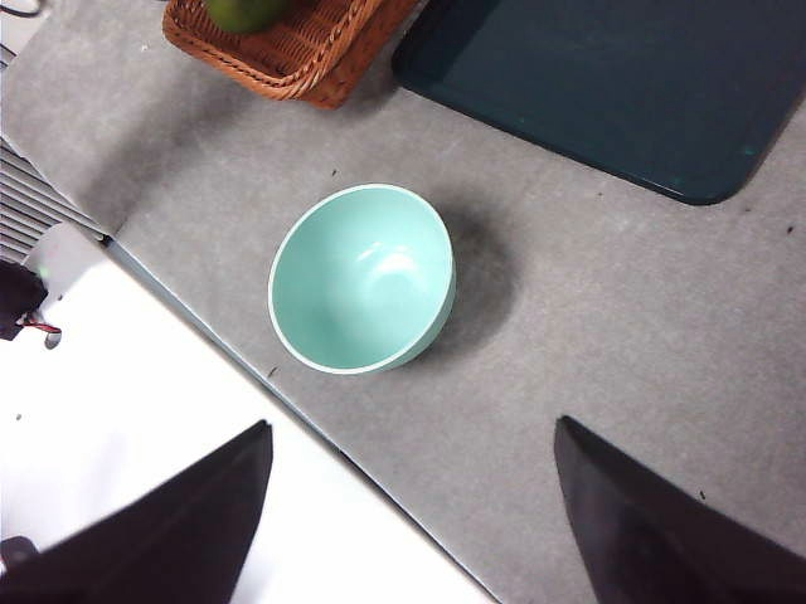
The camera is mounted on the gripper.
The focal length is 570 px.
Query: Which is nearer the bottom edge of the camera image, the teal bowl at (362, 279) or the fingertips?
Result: the fingertips
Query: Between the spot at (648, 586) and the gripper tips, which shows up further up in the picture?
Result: the gripper tips
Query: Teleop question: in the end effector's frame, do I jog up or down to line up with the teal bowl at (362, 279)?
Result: down
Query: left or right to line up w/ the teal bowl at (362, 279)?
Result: left
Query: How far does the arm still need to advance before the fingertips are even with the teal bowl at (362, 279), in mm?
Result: 264 millimeters
